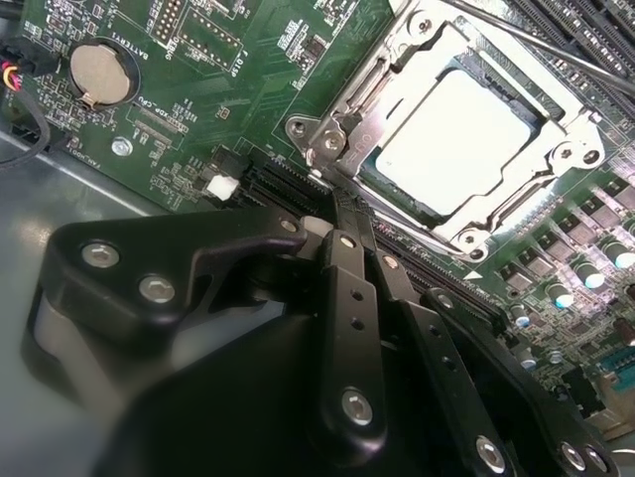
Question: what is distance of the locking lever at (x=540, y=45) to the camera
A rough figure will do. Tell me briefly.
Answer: About 0.12 meters.

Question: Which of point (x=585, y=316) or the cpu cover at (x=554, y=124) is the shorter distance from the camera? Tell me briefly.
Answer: Going with the cpu cover at (x=554, y=124).

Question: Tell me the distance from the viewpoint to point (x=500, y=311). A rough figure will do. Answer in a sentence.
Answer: That's 0.18 meters.

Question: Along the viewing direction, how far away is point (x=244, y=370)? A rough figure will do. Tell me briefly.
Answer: Estimated at 0.07 meters.

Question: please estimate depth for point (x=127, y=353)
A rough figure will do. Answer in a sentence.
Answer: Its depth is about 0.07 meters.

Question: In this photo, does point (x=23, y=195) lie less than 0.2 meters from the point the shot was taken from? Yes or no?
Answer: yes

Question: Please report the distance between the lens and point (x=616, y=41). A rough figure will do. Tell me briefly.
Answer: 0.12 meters, roughly.

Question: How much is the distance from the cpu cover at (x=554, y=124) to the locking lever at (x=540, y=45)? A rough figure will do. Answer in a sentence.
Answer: It's about 0.03 meters.

